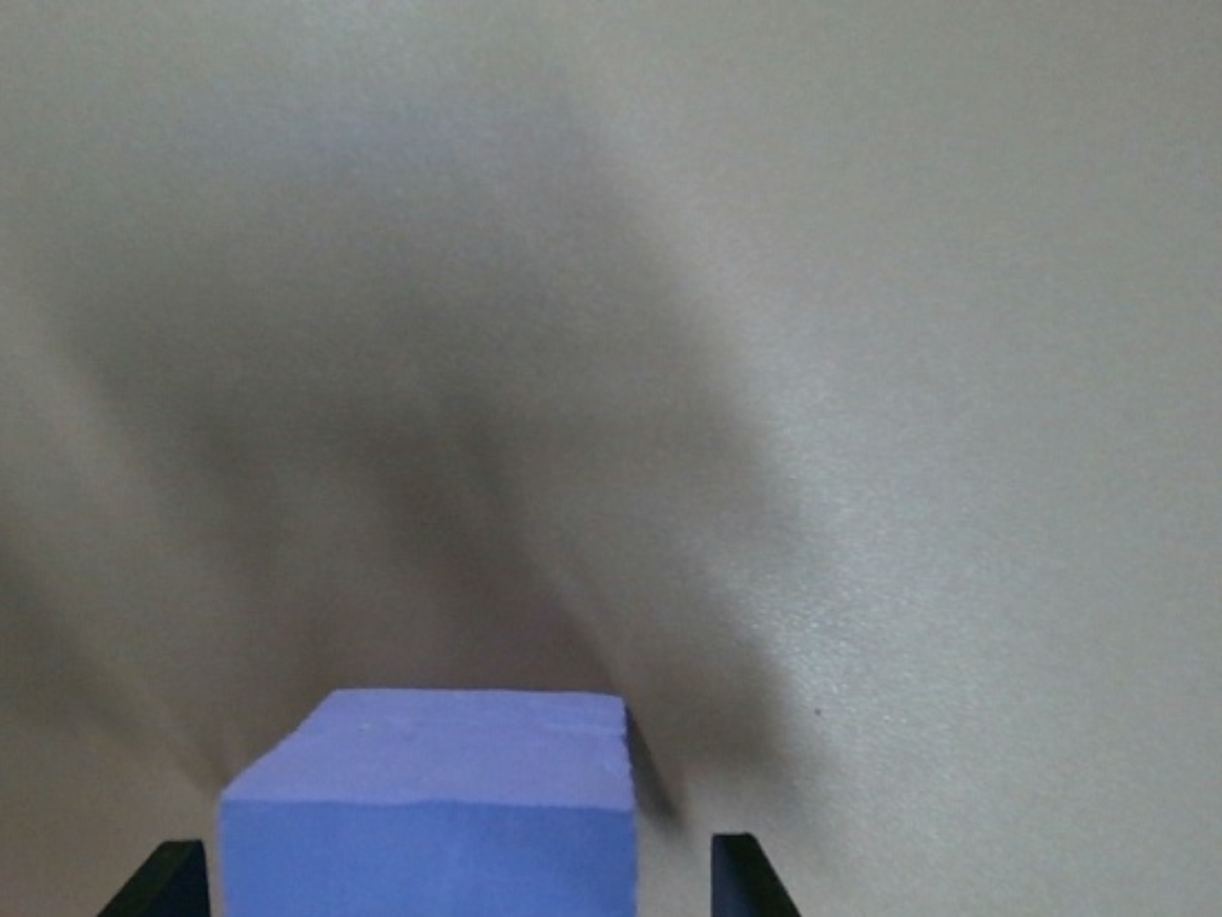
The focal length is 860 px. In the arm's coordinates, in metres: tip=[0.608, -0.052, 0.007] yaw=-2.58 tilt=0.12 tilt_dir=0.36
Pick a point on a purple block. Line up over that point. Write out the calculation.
Purple block: at (430, 876)
Spot straight below the gripper: (462, 847)
Gap right in the picture ≈ 0.003 m
Gap up in the picture ≈ 0.016 m (as if seen from straight overhead; perspective puts the point's pixel below the landing spot)
Picture right, in the arm's axes = (cos(yaw), sin(yaw)) = (cos(-2.58), sin(-2.58)) = (-0.846, -0.533)
Picture up, in the arm's axes = (-sin(yaw), cos(yaw)) = (0.533, -0.846)
Move = gap right × picture right + gap up × picture up = 0.003 × (-0.846, -0.533) + 0.016 × (0.533, -0.846) = (0.006, -0.015) m
Goal = tip + move = (0.608, -0.052) + (0.006, -0.015) = (0.614, -0.067) m
Distance to move = √(0.006² + (-0.015)²) = 0.016 m
Lined up before the move (within 0.02 m)? 0.016 < 0.02, so yes
